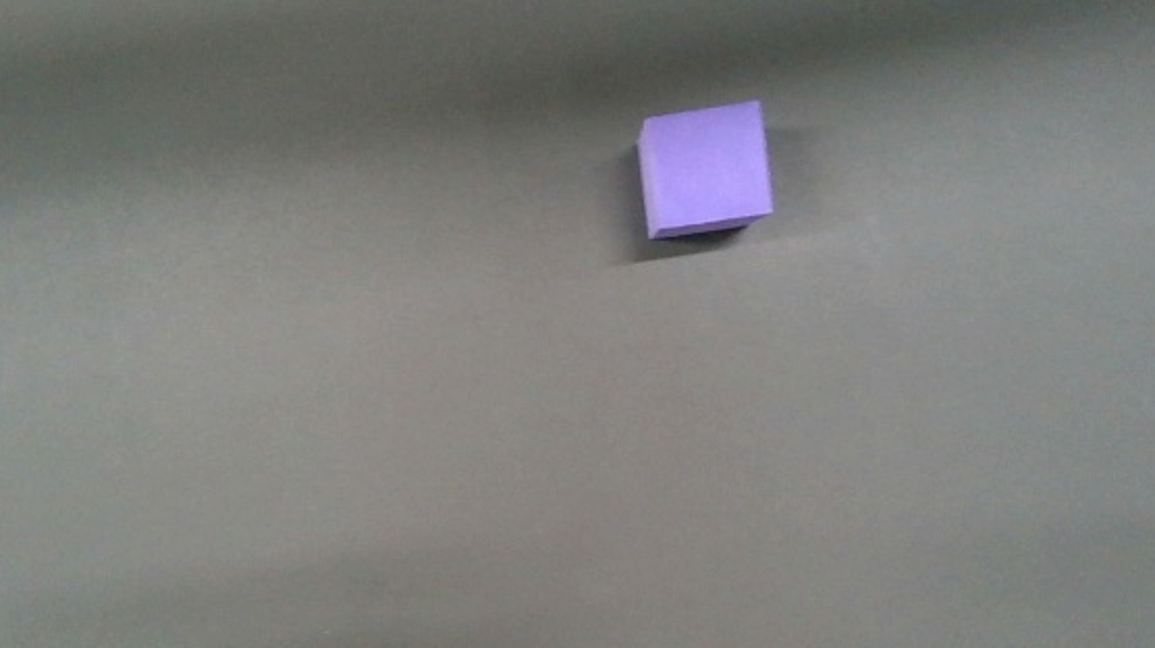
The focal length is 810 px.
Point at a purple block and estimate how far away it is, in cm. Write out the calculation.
Pixel: (705, 169)
Edges: (641, 179), (768, 161)
Apparent span = √((768 − 641)² + (179 − 161)²) = 128 px
True span ≈ 6.8 cm
Depth = focal length × true span ÷ apparent span = 810 × 6.8 ÷ 128 = 43.0 cm
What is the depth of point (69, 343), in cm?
52.5
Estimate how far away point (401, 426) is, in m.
0.52
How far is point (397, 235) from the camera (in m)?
0.50
